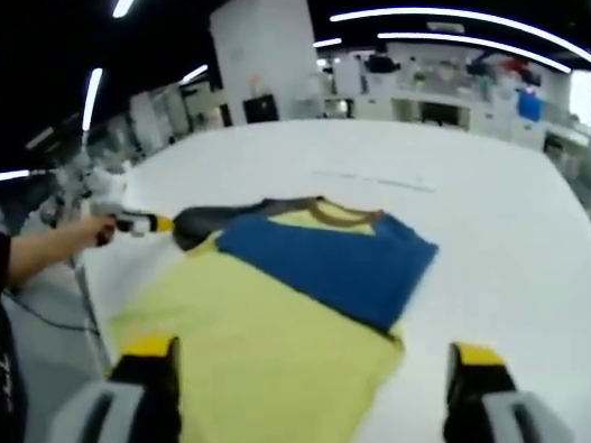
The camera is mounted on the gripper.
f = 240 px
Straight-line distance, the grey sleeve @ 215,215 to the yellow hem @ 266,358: 32.1 centimeters.
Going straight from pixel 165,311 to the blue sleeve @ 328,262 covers 24.5 centimeters.
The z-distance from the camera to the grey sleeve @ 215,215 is 46.3 centimeters.
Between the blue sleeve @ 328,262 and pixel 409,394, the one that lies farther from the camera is the blue sleeve @ 328,262.
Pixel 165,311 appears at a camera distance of 28.9 centimeters.
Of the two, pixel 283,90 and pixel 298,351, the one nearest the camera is pixel 298,351.
